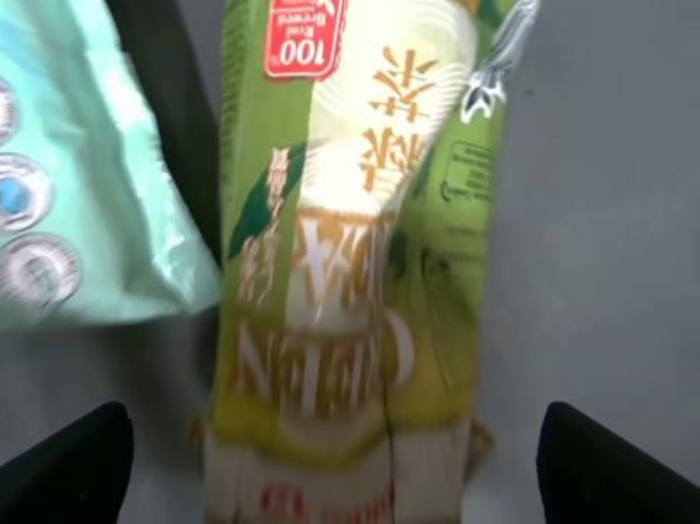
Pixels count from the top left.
How far left/right, up/down and in/out from the fingertips is the teal wipes pack in millimetres?
Answer:
You'd move 55 mm left, 38 mm up and 11 mm forward.
